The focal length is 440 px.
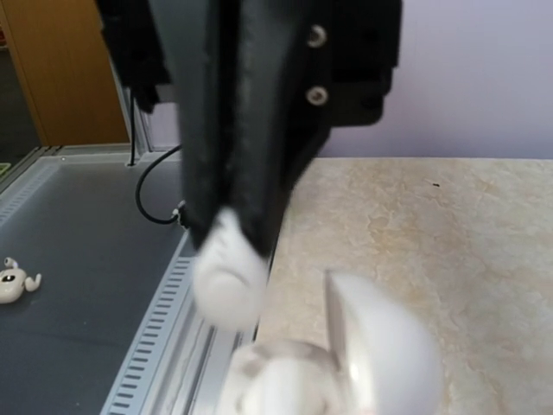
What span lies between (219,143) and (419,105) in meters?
0.691

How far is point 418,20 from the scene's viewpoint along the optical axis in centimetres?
63.8

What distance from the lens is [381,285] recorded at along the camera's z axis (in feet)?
1.599

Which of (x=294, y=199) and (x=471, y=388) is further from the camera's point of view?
(x=294, y=199)

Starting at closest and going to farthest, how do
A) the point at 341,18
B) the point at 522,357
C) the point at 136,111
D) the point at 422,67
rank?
the point at 341,18 < the point at 522,357 < the point at 422,67 < the point at 136,111

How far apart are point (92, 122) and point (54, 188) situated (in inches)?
20.44

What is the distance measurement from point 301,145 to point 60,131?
1.302 meters

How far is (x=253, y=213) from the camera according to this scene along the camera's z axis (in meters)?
0.087

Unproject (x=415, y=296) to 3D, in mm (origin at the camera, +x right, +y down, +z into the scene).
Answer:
(157, 97, 467)

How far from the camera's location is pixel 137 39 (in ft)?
0.453

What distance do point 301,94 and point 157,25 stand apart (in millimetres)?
50

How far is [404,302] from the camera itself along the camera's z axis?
46.2 centimetres

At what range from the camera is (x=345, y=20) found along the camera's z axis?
0.138 m

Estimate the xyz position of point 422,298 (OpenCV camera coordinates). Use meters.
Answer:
(0.164, 0.100, 0.464)

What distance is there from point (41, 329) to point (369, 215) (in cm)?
44.4

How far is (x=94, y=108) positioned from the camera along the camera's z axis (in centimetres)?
117.9

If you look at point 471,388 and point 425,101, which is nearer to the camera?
point 471,388

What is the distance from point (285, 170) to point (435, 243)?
465mm

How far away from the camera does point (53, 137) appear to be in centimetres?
125.9

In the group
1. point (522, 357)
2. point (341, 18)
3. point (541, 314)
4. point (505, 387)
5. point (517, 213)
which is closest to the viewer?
point (341, 18)

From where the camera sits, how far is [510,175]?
64.8 centimetres

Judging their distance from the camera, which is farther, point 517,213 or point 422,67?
point 422,67

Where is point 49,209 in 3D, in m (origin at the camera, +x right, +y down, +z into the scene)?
(-0.373, 0.003, 0.693)
